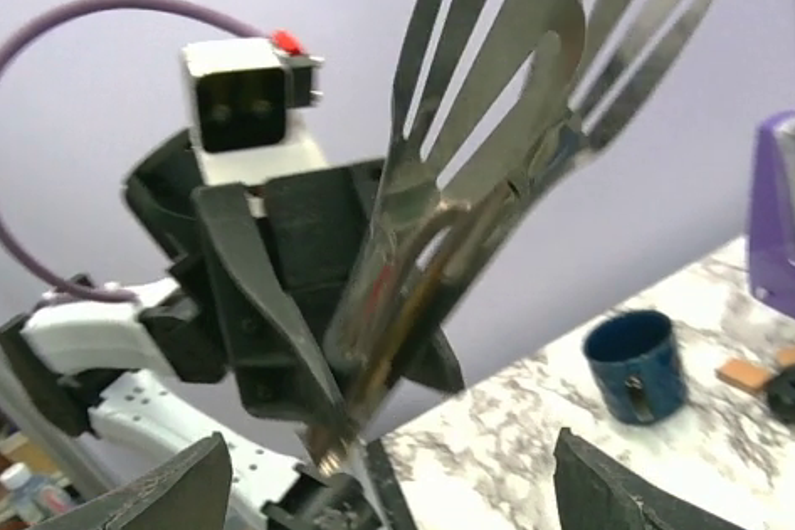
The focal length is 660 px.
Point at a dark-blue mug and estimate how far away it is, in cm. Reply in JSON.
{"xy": [627, 342], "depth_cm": 68.9}
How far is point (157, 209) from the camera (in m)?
0.349
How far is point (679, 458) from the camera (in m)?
0.608
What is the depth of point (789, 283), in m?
0.678
